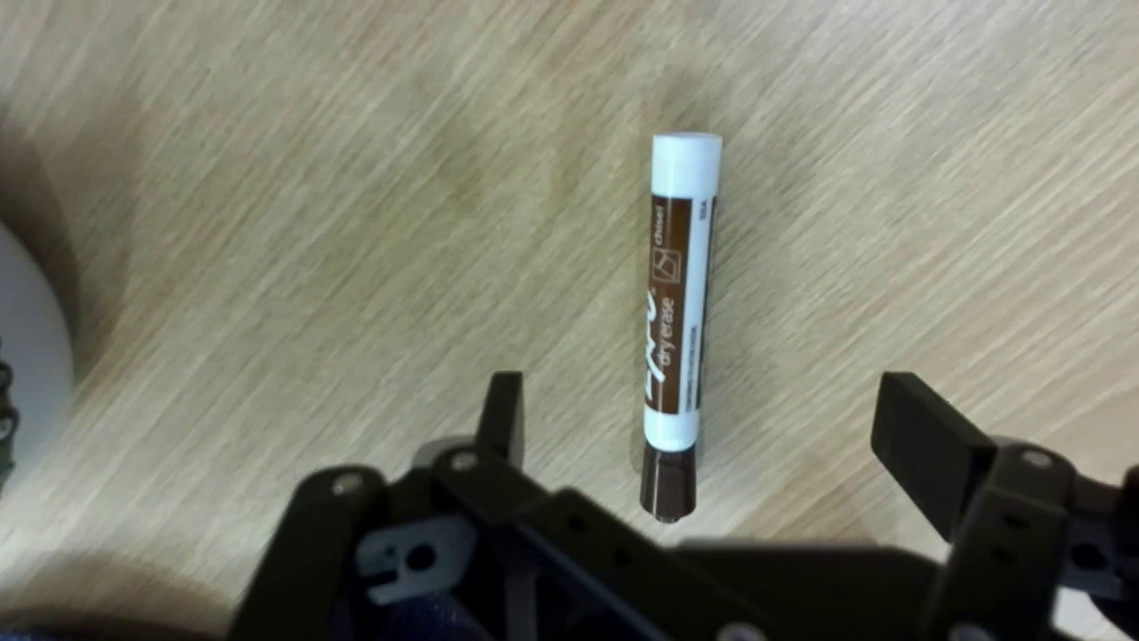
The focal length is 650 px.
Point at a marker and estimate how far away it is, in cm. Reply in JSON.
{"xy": [686, 150], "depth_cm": 16.4}
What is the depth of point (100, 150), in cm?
18.4
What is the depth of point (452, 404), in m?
0.212
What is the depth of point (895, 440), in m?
0.150
